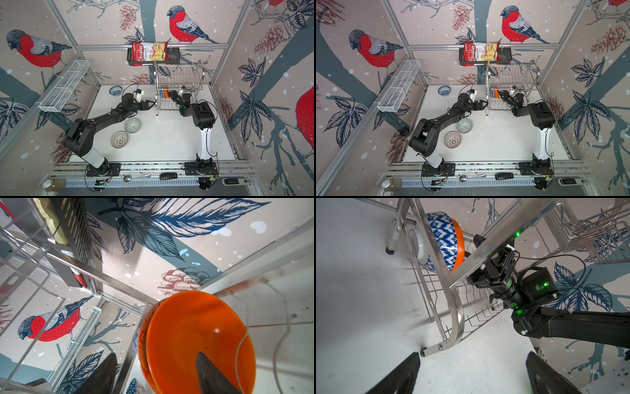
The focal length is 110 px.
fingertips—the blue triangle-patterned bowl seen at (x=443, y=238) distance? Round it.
18 cm

